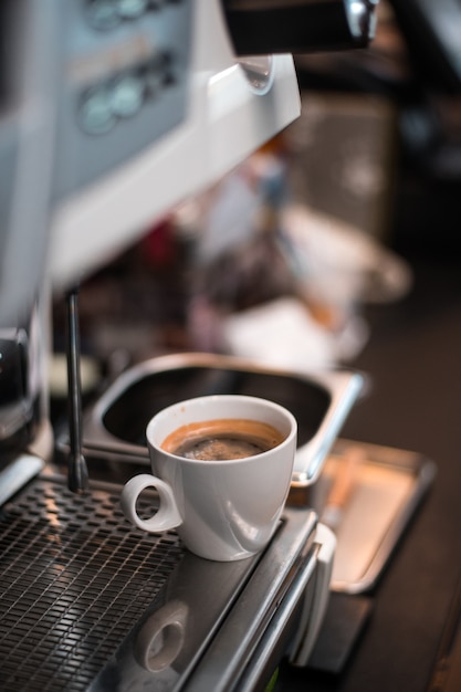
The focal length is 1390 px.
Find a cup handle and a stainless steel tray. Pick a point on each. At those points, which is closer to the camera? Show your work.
Cup handle: pixel (165, 504), depth ~ 67.1 cm
Stainless steel tray: pixel (219, 378), depth ~ 88.4 cm
Comparison: 67.1 < 88.4
Closer to the camera: cup handle
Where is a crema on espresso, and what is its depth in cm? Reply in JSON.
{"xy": [222, 439], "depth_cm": 71.2}
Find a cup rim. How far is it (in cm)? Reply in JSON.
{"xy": [221, 398], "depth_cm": 73.1}
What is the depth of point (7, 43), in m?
0.506
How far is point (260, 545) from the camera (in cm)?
68.5
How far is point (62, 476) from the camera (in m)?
0.755
